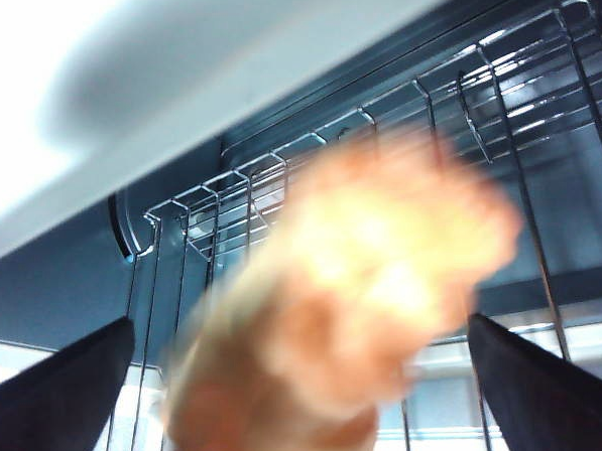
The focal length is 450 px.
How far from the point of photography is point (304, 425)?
0.406ft

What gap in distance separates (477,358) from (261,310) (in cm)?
5.9

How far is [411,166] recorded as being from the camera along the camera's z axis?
0.14 meters

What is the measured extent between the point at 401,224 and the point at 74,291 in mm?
178

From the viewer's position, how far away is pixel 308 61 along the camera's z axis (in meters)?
0.07

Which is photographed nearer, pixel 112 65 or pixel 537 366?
pixel 112 65

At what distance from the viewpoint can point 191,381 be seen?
134 mm

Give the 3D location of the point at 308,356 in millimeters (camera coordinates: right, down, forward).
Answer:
(2, 36, 126)

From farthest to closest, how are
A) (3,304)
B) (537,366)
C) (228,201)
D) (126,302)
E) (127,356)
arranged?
1. (228,201)
2. (126,302)
3. (3,304)
4. (127,356)
5. (537,366)

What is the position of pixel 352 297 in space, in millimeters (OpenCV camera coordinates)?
(15, 20, 128)

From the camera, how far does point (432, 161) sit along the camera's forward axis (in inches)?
5.75

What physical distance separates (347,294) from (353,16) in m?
0.08

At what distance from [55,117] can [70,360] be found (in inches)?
1.98

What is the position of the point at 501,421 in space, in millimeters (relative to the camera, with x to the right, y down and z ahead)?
(46, 45, 105)

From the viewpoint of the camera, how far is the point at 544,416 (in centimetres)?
8.9

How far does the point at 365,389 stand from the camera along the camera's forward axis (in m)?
0.13

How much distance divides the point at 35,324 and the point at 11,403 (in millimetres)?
153

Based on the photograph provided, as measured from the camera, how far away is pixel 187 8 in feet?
0.20

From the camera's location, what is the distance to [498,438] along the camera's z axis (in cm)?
18.6

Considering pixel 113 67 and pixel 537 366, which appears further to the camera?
pixel 537 366

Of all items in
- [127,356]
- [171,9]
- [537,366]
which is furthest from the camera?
[127,356]

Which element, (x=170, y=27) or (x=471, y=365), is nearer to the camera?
(x=170, y=27)

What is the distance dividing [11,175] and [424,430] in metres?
0.19
